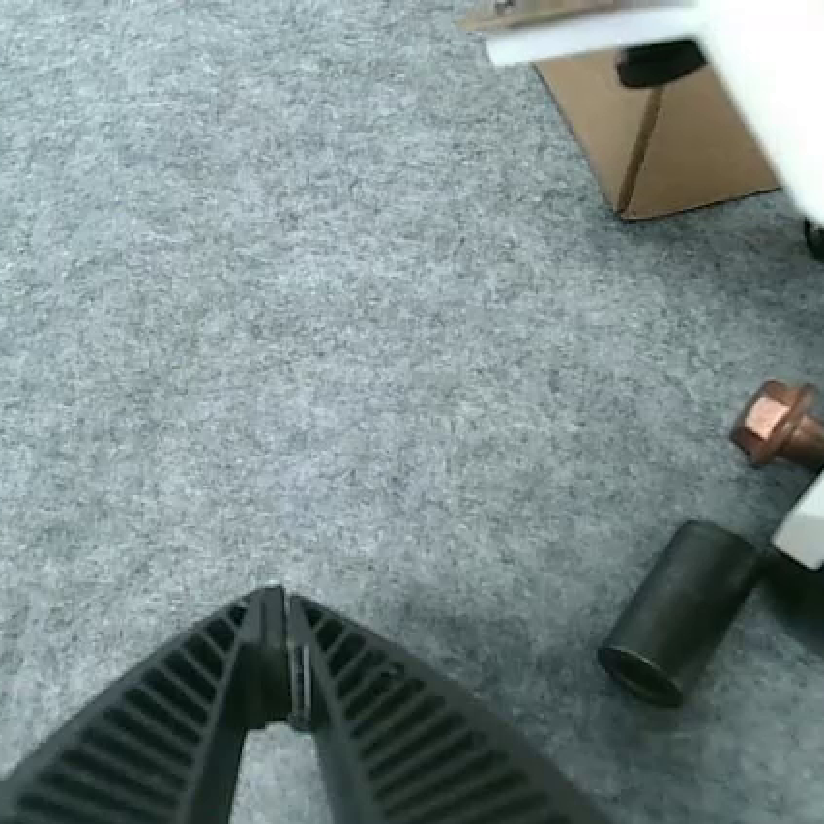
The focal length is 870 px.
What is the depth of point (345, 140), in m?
0.254
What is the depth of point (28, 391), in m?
0.217
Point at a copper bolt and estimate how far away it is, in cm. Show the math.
Location: (778, 426)
Edges: (786, 459), (791, 388)
Apparent span = √((791 − 786)² + (459 − 388)²) = 71 px
Actual span ≈ 1.6 cm
Distance from the camera = focal length × actual span / apparent span = 870 × 1.6 / 71 = 19.6 cm
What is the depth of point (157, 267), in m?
0.234
